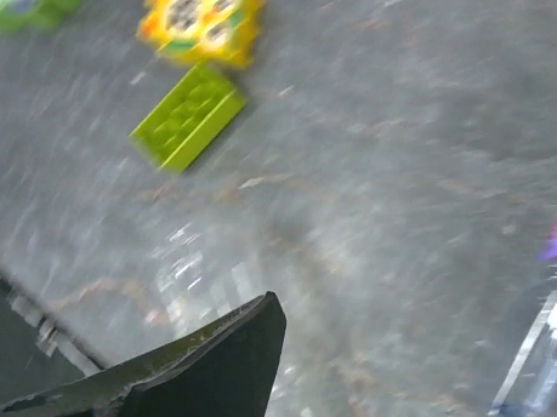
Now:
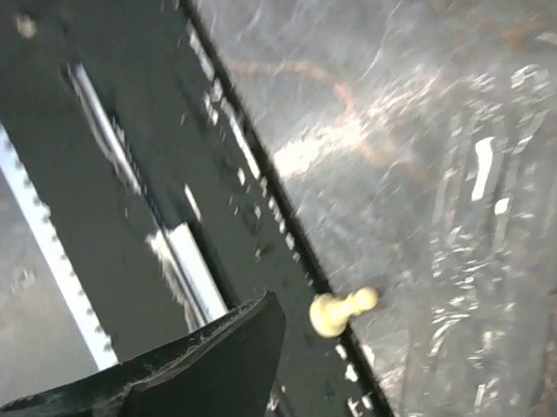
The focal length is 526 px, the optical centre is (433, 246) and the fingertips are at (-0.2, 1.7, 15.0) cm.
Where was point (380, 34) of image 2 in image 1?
[140, 237]
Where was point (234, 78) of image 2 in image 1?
[57, 313]
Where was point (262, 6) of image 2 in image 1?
[56, 256]
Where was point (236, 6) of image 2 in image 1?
[37, 265]
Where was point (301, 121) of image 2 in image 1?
[111, 322]
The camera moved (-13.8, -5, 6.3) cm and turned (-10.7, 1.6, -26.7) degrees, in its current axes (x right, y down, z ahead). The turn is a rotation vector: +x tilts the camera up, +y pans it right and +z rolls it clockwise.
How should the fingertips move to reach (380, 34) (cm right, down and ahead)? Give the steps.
Same point in image 1: (140, 237)
Lens distortion: small
With the camera's turn undone = (140, 237) rotated by (10.7, -1.6, 26.7) degrees = (168, -4)
Shift in x = 168 - 380 = -212 px
Pixels from centre = 168 - 433 = -265 px
Depth = (focal length * move right - pixels from centre * move ahead) / shift = (526 * (-13.8) - (-265) * 6.3) / (-212) = (-7258.8 - (-1669.5)) / (-212) = -5589.3 / (-212) = 26.4 cm
Right of the camera = (x - centre x) * depth / focal length = (380 - 433) * 26.4 / 526 = -2.7 cm
Down from the camera = (y - centre y) * depth / focal length = (34 - 246) * 26.4 / 526 = -10.6 cm
From the fingertips = (right, down, depth) - fingertips = (-2.7, -10.6, 26.4) - (-0.2, 1.7, 15.0) = (-2.5, -12.3, 11.4) cm
Would the fingertips close on that exact spot? no
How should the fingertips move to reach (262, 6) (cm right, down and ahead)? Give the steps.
Same point in image 1: (56, 256)
Lens distortion: small
With the camera's turn undone = (56, 256) rotated by (10.7, -1.6, 26.7) degrees = (77, -28)
Shift in x = 77 - 262 = -185 px
Pixels from centre = 77 - 433 = -356 px
Depth = (focal length * move right - pixels from centre * move ahead) / shift = (526 * (-13.8) - (-356) * 6.3) / (-185) = (-7258.8 - (-2242.8)) / (-185) = -5016 / (-185) = 27.1 cm
Right of the camera ≈ -8.9 cm
Down from the camera ≈ -12.5 cm
From the fingertips = (right, down, depth) - fingertips = (-8.9, -12.5, 27.1) - (-0.2, 1.7, 15.0) = (-8.7, -14.2, 12.1) cm
Would the fingertips close on that exact spot? no
